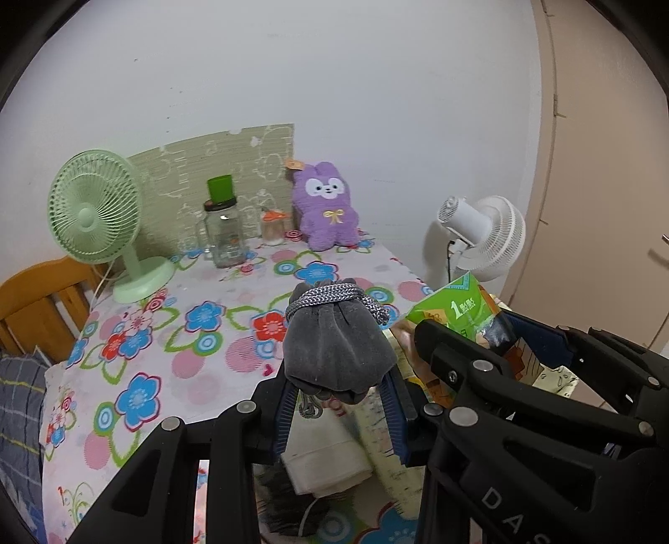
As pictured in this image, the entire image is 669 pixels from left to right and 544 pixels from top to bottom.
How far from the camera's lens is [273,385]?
0.092 meters

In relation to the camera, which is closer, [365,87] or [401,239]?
[365,87]

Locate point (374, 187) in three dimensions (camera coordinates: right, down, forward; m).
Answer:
(0.105, -0.301, 0.689)

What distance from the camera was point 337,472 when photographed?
0.175m

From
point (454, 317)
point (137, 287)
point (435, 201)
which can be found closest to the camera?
point (454, 317)

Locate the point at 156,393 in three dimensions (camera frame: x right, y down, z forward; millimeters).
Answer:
(-240, 134, 260)

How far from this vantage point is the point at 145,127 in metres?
0.376

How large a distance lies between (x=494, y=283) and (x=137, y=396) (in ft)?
4.721

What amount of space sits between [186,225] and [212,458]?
0.651m

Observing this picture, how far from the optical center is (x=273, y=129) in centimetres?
51.1

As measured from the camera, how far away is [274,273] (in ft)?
1.616

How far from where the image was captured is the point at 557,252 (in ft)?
2.676

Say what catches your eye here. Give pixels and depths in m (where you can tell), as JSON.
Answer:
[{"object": "green fan", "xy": [94, 218]}, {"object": "floral table", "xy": [176, 347], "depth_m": 0.329}]

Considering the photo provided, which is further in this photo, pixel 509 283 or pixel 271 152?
pixel 509 283

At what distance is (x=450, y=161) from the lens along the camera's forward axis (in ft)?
2.357

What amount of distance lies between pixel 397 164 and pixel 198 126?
0.546 m

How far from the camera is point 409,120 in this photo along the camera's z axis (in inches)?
23.60

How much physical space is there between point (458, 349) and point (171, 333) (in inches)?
16.30
